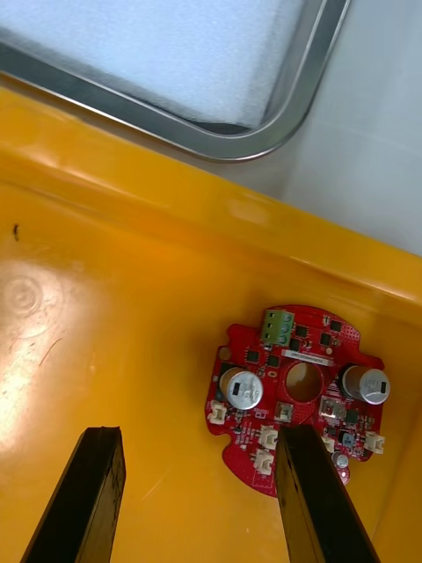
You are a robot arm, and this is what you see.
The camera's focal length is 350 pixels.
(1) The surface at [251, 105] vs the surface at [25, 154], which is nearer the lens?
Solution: surface at [25, 154]
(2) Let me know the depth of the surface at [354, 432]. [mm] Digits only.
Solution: 170
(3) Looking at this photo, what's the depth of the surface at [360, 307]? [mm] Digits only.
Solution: 179
